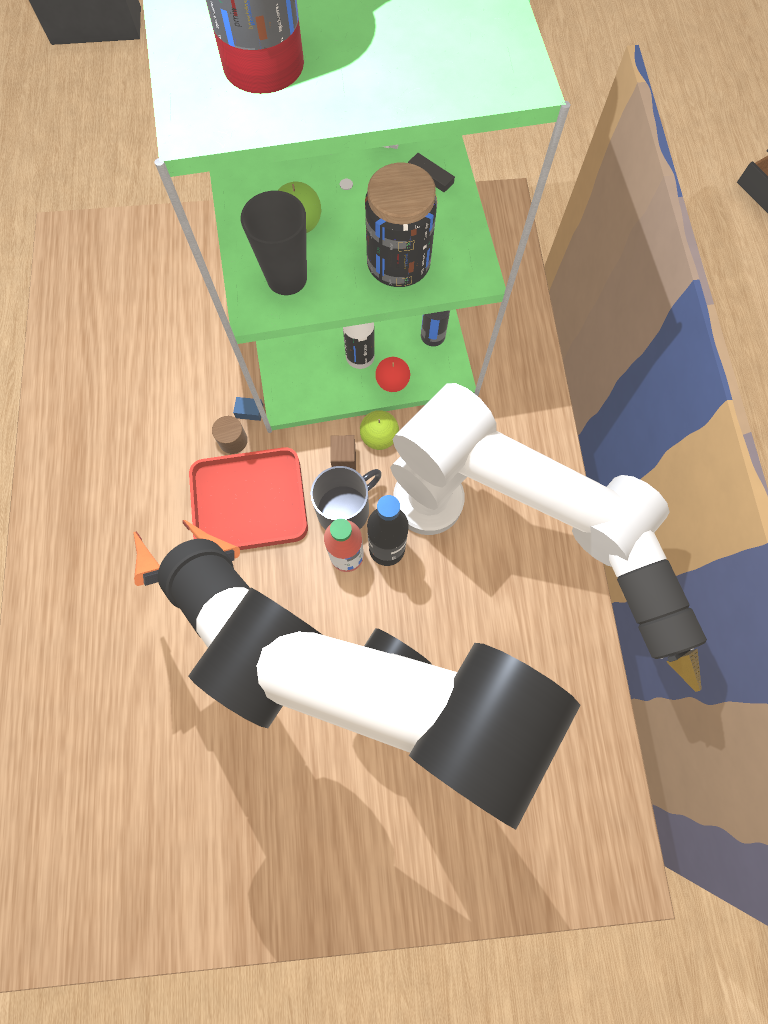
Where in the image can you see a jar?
(400,223)

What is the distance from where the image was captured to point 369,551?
3.320 ft

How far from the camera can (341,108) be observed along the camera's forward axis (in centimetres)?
56.4

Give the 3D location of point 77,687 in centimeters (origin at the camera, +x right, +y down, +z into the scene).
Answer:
(-47.4, 27.1, 95.7)

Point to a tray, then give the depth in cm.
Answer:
[250, 498], 104.5 cm

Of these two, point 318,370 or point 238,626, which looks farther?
point 318,370

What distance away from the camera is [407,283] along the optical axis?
2.685 feet

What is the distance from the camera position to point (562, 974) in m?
1.437

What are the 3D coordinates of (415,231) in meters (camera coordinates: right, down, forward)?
(0.037, -0.331, 0.731)

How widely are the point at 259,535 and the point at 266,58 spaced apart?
66.1 centimetres

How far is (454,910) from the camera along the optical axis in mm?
870

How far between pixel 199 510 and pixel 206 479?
56 millimetres

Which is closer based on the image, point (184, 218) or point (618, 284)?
point (184, 218)

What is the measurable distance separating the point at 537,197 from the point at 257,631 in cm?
53.7

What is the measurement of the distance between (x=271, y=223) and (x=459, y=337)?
0.446 m

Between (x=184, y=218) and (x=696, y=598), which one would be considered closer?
(x=184, y=218)

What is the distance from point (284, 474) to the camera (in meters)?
1.058

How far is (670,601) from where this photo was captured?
2.633 feet

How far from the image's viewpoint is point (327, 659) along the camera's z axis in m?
0.524
